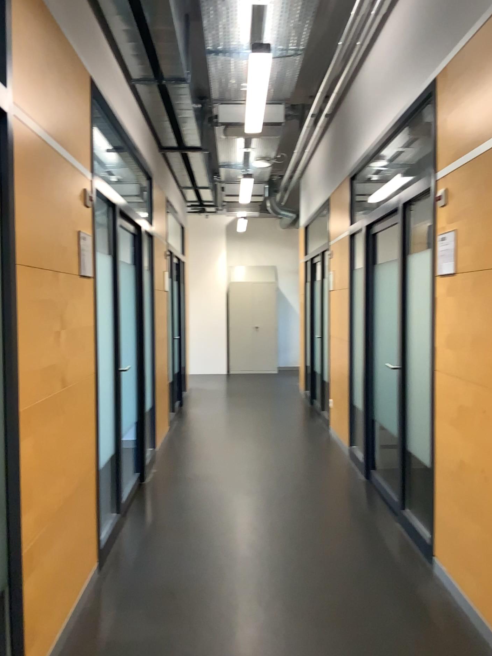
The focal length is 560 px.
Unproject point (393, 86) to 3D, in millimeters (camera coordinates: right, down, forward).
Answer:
(969, -1588, 3667)

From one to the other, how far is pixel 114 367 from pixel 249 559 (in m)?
1.47

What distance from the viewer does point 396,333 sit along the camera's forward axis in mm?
3648

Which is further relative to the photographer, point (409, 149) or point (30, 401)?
point (409, 149)

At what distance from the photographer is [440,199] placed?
2794 mm

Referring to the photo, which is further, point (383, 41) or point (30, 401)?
point (383, 41)

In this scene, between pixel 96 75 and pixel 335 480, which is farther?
pixel 335 480

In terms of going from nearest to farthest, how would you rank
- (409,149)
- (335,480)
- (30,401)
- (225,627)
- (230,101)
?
1. (30,401)
2. (225,627)
3. (409,149)
4. (335,480)
5. (230,101)

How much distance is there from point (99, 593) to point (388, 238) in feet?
9.02

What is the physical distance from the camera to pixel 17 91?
190 cm

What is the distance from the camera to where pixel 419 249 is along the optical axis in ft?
10.5

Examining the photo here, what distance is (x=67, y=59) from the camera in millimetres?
2489

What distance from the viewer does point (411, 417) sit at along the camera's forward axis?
340 cm

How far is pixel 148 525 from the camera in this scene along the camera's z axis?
363cm

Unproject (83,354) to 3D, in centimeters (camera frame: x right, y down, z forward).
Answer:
(-80, 13, 277)

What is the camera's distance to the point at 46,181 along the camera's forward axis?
86.6 inches

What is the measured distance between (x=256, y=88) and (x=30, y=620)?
4027mm

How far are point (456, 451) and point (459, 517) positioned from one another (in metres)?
0.31

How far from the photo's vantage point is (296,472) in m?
4.66

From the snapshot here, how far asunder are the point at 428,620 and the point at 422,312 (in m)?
1.57

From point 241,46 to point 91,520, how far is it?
3003mm

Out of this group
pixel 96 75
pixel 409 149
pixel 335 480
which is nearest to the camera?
pixel 96 75

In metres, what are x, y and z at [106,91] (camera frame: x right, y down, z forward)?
(-0.81, -1.38, 3.27)
